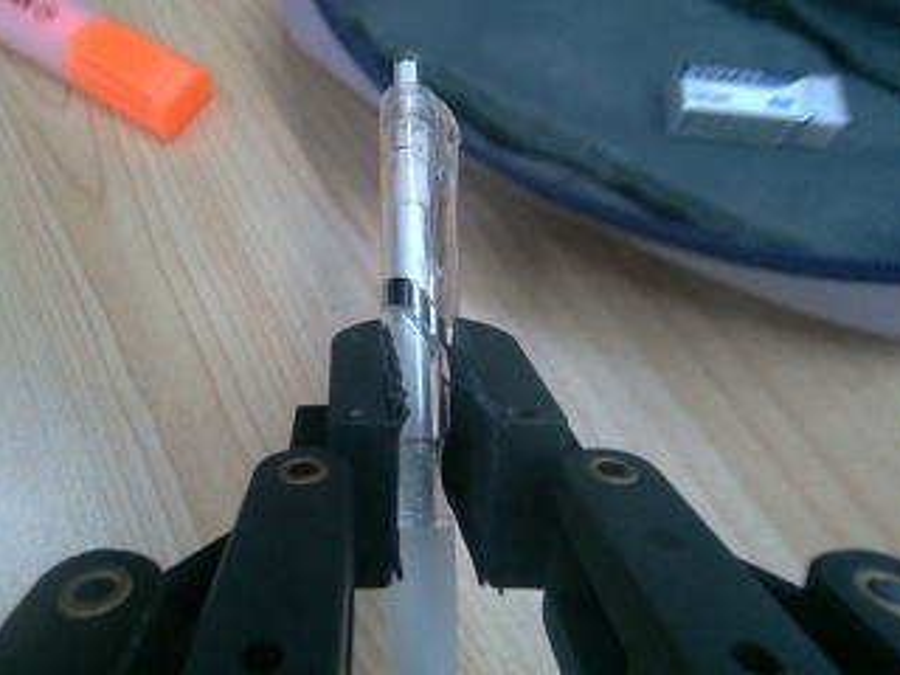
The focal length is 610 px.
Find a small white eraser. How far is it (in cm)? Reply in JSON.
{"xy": [757, 108], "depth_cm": 16.3}
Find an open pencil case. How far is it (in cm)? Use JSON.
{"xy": [670, 156], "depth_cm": 16.8}
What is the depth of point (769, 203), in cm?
15.8
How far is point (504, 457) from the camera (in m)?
0.073
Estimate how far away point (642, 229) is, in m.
0.131
